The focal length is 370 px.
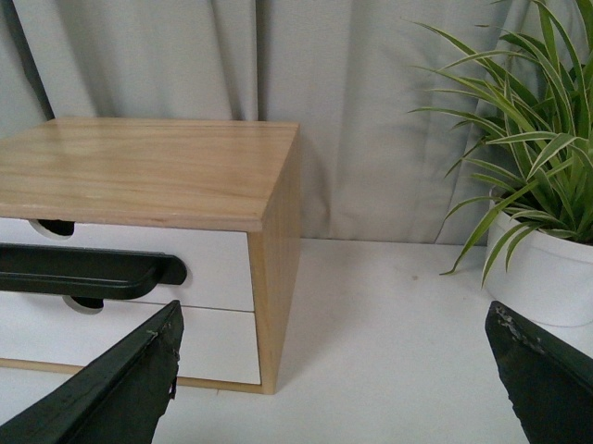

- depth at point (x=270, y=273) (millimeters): 310
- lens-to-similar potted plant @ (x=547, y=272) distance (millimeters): 420
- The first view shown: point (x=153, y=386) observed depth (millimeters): 86
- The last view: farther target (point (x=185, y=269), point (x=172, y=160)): point (x=172, y=160)
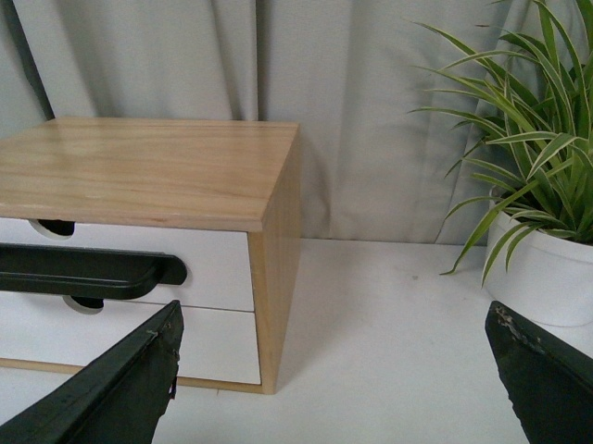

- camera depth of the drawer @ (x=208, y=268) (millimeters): 293
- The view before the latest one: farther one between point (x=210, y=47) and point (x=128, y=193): point (x=210, y=47)
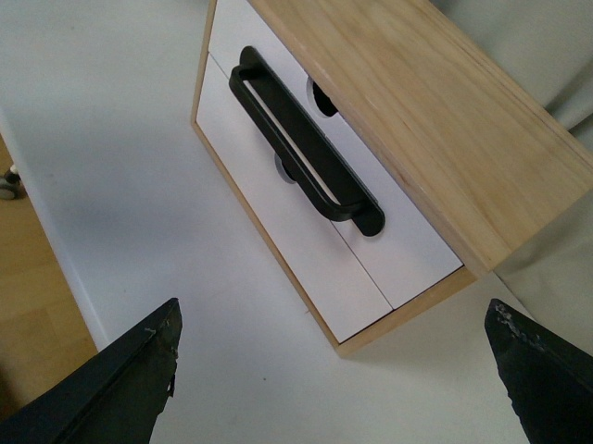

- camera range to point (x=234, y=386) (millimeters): 333
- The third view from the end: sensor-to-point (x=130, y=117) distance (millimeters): 538
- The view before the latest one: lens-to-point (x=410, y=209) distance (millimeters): 575
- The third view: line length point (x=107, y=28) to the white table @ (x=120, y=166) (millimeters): 265
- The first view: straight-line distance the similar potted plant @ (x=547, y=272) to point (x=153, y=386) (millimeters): 463
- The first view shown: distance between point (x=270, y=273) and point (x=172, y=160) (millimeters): 159
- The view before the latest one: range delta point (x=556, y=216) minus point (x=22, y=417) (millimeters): 369
